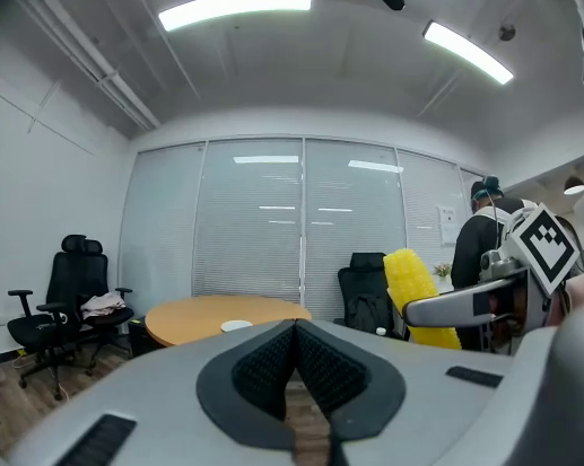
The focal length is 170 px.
**Is the spot at x=380, y=140 out past 78 cm from the camera?**
yes

**Of the spot at x=201, y=195 and the spot at x=365, y=87, which lies nearer to the camera?**
spot at x=201, y=195

**How far apart, point to point, are the spot at x=380, y=140 and the spot at x=435, y=148 in centimeters? Digits only.**
88

